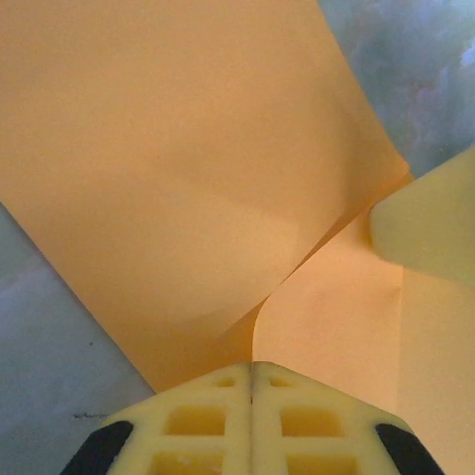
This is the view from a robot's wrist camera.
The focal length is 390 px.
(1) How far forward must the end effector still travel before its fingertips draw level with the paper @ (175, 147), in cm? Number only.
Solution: 2.0
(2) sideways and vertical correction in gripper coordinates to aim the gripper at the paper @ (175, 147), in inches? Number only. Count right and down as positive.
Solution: (-0.7, -1.8)
